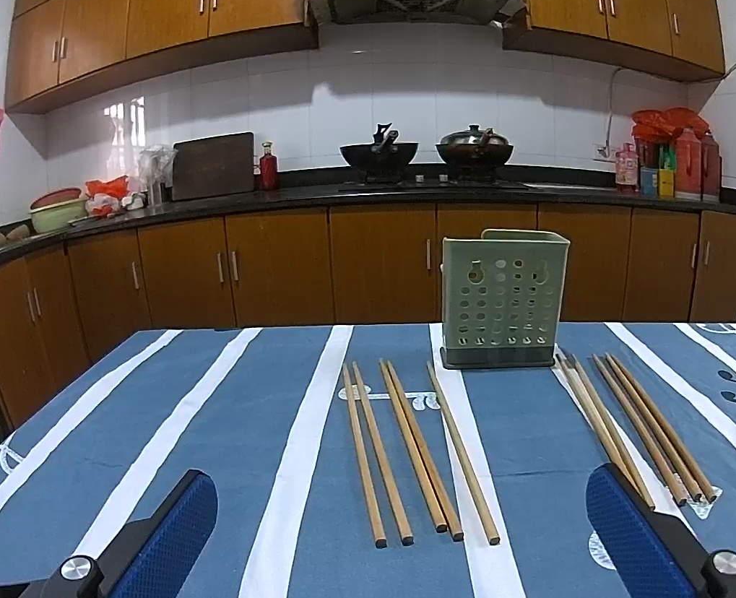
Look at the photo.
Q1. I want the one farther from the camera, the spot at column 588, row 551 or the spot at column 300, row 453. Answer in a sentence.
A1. The spot at column 300, row 453 is deeper.

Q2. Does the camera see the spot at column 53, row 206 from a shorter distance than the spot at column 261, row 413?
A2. no

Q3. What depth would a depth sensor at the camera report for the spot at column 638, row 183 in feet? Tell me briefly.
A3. 6.4 ft.

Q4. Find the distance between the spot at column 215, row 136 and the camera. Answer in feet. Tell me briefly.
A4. Approximately 6.7 ft.

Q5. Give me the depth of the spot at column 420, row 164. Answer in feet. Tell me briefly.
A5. About 6.8 ft.

